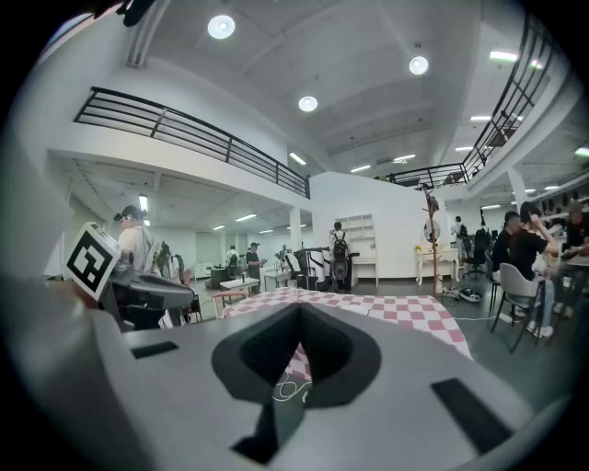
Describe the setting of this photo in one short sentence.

It is a large, white-walled indoor workspace with people, tables and a railed upper level.

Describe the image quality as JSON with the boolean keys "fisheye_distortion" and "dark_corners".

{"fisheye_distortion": true, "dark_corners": true}

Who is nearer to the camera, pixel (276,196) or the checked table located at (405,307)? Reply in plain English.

Looking at pixel (276,196) and the checked table located at (405,307), the camera sits closer to the checked table located at (405,307).

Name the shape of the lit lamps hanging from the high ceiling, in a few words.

Round

